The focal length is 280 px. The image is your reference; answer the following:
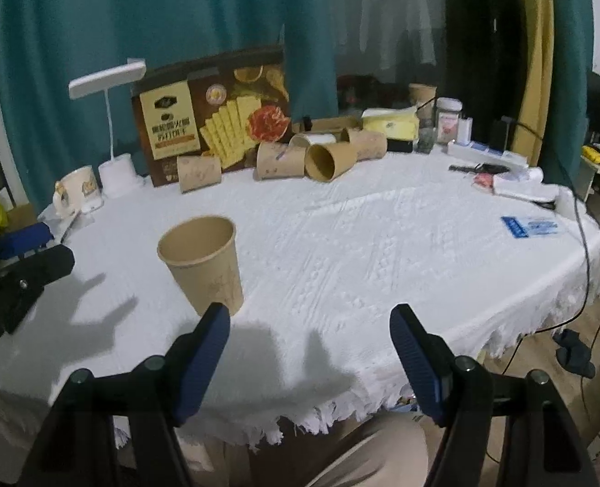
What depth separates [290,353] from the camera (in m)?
0.232

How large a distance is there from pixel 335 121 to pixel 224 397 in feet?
2.146

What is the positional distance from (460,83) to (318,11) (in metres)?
0.881

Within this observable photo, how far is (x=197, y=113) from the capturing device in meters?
0.504

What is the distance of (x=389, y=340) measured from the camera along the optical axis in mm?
230

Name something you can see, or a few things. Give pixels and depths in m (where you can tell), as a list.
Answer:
- biscuit box [213, 120]: 0.520 m
- white lamp [110, 129]
- tabletop [395, 246]: 0.332 m
- mug [78, 196]: 0.507 m

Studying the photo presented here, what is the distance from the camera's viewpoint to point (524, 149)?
0.728 metres

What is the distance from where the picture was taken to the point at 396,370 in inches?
8.61

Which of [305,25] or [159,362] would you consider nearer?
[159,362]

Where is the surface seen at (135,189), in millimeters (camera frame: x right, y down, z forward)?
(-396, -127, 582)

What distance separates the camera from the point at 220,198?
491 millimetres

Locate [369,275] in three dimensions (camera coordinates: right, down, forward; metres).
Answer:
(0.075, 0.036, 0.298)

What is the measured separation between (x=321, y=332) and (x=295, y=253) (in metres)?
0.121

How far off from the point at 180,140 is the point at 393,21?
3.714 feet

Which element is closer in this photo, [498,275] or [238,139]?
[498,275]

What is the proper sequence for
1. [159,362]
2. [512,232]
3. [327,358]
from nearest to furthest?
1. [159,362]
2. [327,358]
3. [512,232]

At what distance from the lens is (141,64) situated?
0.384 meters

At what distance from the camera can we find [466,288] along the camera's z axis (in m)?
0.260
